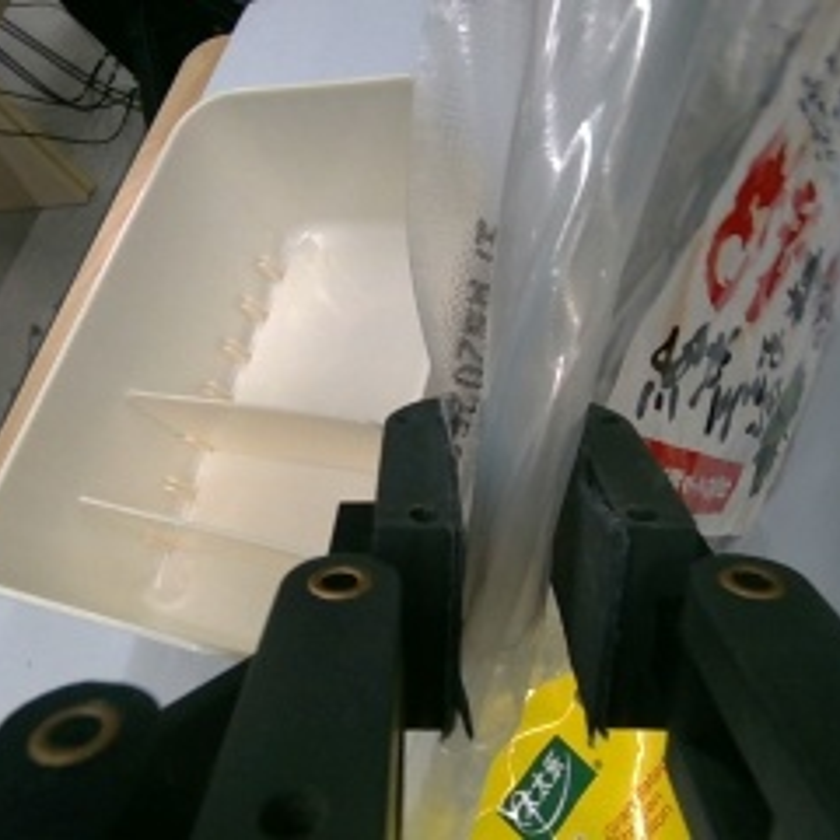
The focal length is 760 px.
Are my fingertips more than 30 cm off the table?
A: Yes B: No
B: No
